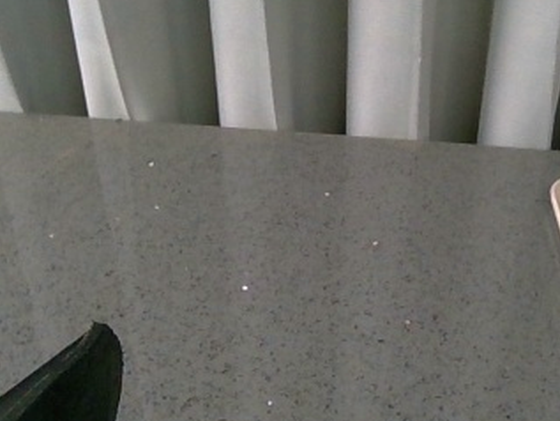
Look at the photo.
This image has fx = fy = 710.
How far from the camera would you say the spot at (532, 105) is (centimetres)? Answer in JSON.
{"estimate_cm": 64.6}
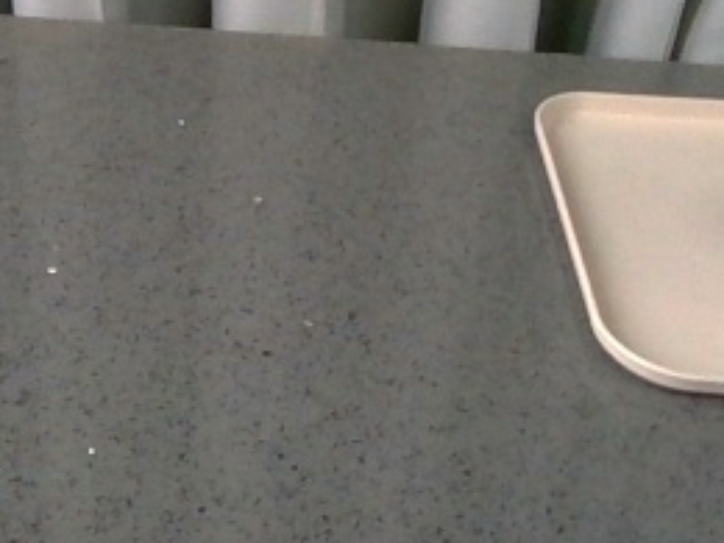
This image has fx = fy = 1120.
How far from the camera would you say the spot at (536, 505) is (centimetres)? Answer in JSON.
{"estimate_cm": 40.7}
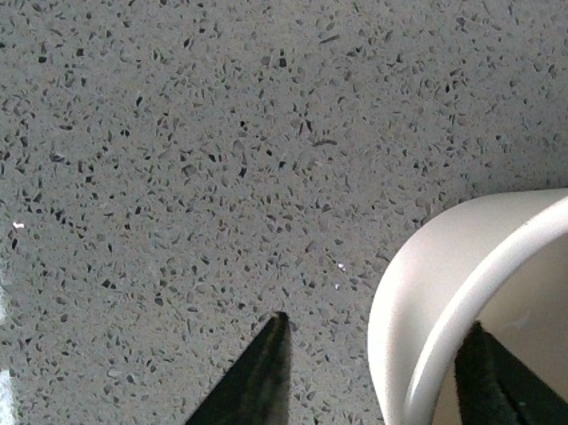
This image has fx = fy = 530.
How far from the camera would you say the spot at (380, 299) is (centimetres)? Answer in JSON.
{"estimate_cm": 14.2}
